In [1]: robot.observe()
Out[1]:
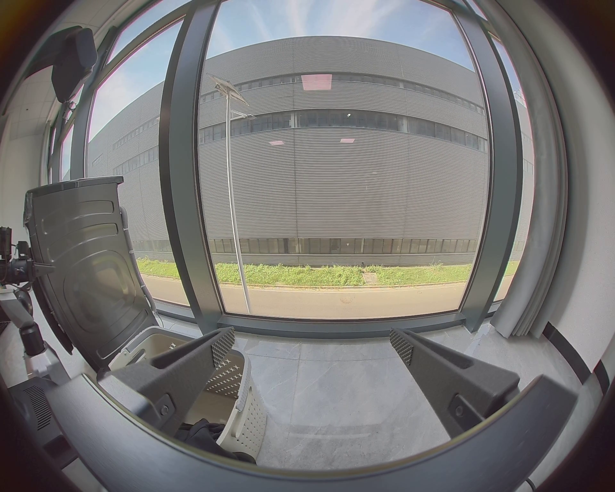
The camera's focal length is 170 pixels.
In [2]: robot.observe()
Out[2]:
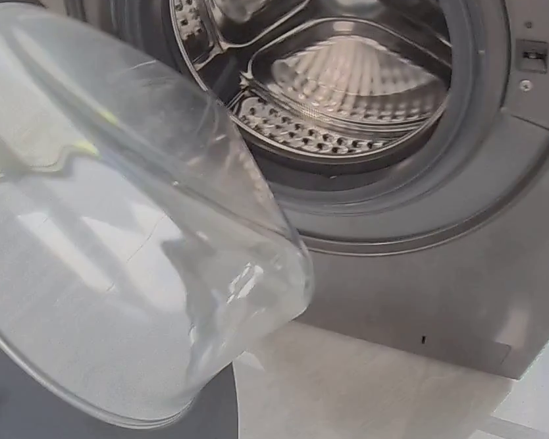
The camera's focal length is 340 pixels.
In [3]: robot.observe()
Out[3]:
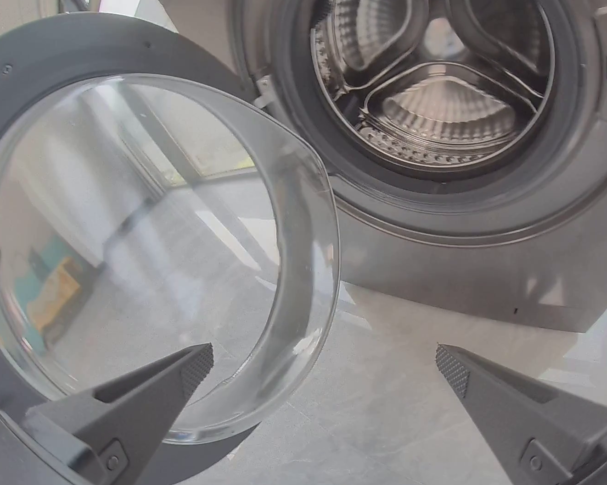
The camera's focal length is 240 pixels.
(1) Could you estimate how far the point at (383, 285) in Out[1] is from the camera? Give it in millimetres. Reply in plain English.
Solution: 776 mm or so.
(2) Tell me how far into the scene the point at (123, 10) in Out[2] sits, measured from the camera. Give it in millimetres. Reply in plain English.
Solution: About 298 mm from the camera.
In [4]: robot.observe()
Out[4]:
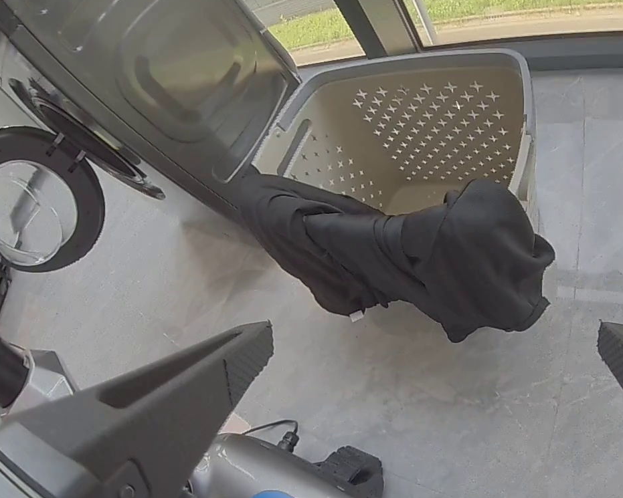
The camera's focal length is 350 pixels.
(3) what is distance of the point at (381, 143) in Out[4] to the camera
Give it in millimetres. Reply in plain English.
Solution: Roughly 648 mm from the viewpoint.
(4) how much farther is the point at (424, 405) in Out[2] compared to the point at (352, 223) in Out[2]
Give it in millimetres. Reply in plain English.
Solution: Around 82 mm deeper.
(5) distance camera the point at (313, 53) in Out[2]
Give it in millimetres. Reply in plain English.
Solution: That's 566 mm.
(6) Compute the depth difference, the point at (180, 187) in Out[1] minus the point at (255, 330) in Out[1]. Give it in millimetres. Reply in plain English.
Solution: I'd say -236 mm.
